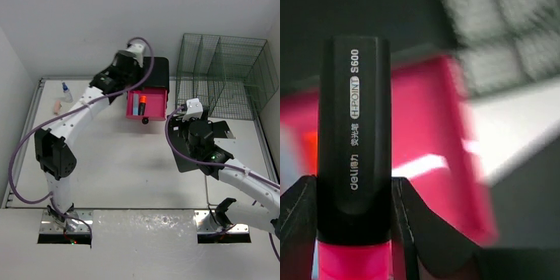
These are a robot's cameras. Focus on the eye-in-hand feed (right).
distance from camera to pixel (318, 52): 241 mm
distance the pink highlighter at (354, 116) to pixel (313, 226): 39 mm
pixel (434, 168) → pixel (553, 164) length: 210 mm
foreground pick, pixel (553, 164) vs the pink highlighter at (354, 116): the pink highlighter at (354, 116)
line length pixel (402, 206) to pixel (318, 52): 162 mm
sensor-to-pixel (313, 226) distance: 127 mm
